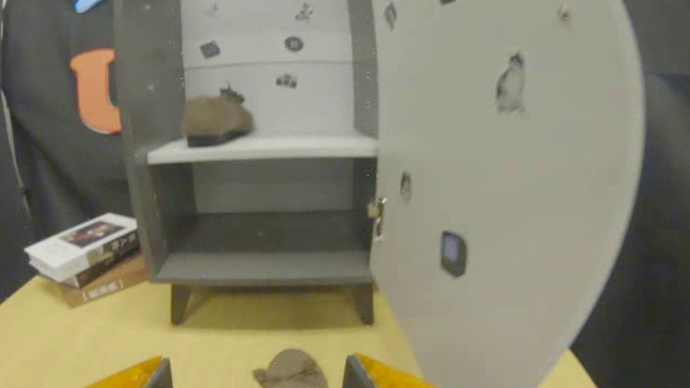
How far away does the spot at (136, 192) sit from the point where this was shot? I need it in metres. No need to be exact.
Looks like 0.43 m.
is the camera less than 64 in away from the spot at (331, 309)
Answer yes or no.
yes
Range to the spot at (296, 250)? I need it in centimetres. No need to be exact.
About 61 cm.
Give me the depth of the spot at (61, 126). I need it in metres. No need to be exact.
It's 0.82 m away.
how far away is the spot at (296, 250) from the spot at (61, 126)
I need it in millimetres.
roughly 863 mm
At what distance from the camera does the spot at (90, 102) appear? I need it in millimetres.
The camera is 829 mm from the spot at (90, 102).
